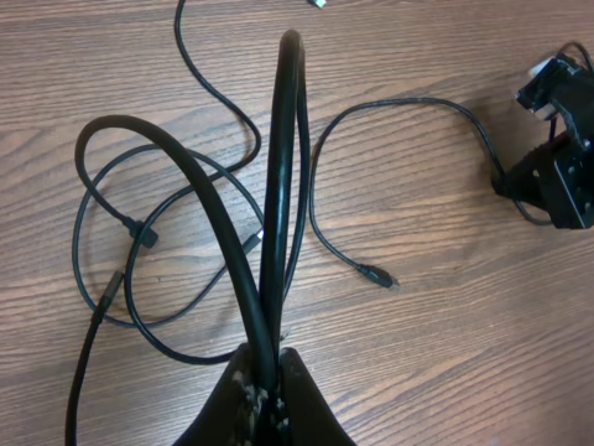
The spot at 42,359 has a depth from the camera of 12.2 inches.
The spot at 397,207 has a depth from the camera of 15.7 inches.
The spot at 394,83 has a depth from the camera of 15.9 inches.
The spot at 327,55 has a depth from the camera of 15.2 inches.
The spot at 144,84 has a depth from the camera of 13.4 inches.
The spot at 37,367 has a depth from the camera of 12.2 inches.
